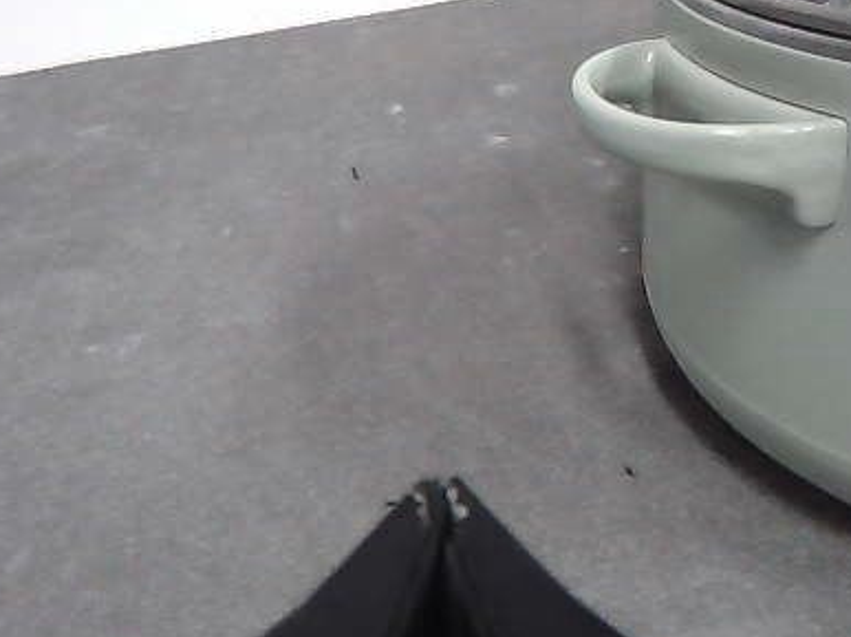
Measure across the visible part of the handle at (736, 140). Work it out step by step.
Physical size ~ 7.0 cm
Edges: (579, 69), (840, 187)
Size in the image = sqrt((840 - 579)**2 + (187 - 69)**2) = 286 px
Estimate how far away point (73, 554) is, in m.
0.309
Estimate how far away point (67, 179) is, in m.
0.565
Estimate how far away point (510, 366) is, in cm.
35.8
